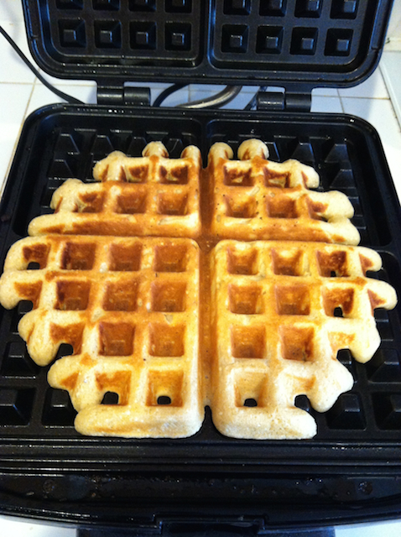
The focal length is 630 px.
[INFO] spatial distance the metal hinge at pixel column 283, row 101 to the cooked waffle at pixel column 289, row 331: 0.17 metres
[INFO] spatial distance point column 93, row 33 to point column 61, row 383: 0.23 metres
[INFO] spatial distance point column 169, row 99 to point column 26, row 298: 0.26 metres
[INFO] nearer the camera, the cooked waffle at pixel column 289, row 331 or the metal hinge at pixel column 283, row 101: The cooked waffle
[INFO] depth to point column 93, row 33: 0.41 metres
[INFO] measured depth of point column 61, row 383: 0.33 metres
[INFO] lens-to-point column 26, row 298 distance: 0.36 metres
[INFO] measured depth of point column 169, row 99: 0.54 metres
